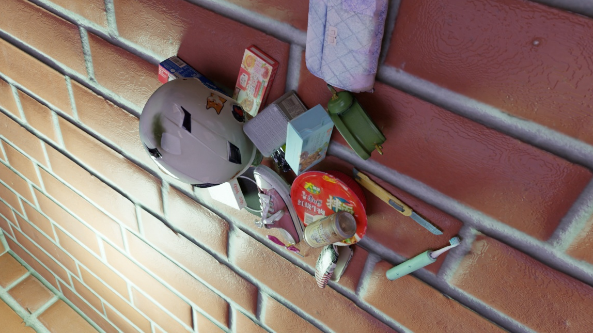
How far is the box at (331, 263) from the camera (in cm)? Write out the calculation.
Opposite edges: (341, 245), (320, 288)
Physical size across the line of sight ≈ 11.7 cm
Apparent size = √((341 − 320)² + (288 − 245)²) = 48 px
Focal length ≈ 470 px
Distance from the camera = focal length × physical size ÷ apparent size = 470 × 11.7 ÷ 48 = 114.6 cm
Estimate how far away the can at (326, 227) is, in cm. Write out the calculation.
Opposite edges: (304, 238), (355, 221)
Physical size across the line of sight ≈ 11.5 cm
Apparent size = √((355 − 304)² + (238 − 221)²) = 54 px
Distance from the camera = focal length × physical size ÷ apparent size = 470 × 11.5 ÷ 54 = 100.1 cm
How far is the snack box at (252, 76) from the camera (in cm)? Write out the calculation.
Opposite edges: (264, 52), (243, 108)
Physical size across the line of sight ≈ 13.2 cm
Apparent size = √((264 − 243)² + (108 − 52)²) = 60 px
Distance from the camera = focal length × physical size ÷ apparent size = 470 × 13.2 ÷ 60 = 103.4 cm
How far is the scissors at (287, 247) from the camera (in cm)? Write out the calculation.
Opposite edges: (267, 237), (303, 255)
Physical size across the line of sight ≈ 10.5 cm
Apparent size = √((303 − 267)² + (255 − 237)²) = 40 px
Distance from the camera = focal length × physical size ÷ apparent size = 470 × 10.5 ÷ 40 = 123.4 cm
